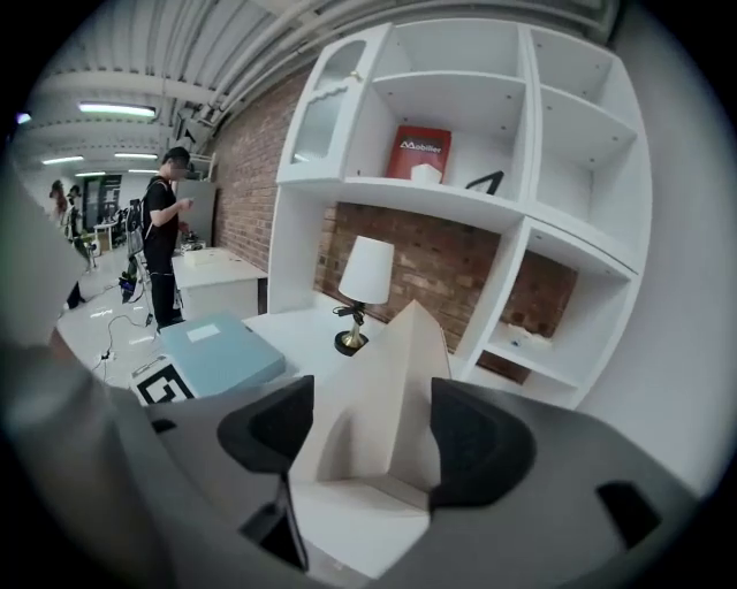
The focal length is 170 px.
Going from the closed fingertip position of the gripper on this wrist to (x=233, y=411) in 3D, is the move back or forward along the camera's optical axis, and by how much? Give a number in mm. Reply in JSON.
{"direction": "back", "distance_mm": 66}

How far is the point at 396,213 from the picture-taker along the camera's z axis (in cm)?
65.2

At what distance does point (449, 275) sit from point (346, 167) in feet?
1.574

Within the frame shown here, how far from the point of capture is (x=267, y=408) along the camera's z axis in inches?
1.93

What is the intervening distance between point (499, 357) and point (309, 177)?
866 millimetres

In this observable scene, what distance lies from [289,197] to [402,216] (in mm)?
434

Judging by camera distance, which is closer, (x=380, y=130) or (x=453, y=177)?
(x=380, y=130)

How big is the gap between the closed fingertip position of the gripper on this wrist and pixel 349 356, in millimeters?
492

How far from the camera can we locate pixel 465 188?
1.491ft

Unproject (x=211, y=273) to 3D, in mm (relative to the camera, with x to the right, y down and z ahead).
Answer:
(-1081, -134, 922)

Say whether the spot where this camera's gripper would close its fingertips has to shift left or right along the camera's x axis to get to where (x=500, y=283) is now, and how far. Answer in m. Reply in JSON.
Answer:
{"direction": "right", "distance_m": 0.261}

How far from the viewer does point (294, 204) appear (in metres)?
0.590

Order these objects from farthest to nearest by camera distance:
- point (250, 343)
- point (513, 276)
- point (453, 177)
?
point (453, 177) > point (250, 343) > point (513, 276)

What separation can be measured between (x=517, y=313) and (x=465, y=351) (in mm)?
301

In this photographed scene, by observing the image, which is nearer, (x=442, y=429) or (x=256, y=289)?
(x=442, y=429)

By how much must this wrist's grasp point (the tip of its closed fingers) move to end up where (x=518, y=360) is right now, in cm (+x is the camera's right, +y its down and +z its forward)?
(29.7, 8.1, 16.7)

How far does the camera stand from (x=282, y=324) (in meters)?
0.633

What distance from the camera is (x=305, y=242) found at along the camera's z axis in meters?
0.708

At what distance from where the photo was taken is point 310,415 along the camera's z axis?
80mm

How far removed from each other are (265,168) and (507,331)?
1.748m

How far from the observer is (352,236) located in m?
0.767

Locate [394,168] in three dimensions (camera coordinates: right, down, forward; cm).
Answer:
(6.9, -39.0, 47.5)

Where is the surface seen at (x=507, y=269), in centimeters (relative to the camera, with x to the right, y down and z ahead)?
(25.6, -4.4, 28.1)

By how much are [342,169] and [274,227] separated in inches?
13.42

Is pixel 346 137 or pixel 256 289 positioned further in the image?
pixel 256 289

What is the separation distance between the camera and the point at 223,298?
2.997ft

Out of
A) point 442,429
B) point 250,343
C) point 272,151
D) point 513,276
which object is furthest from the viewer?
point 272,151
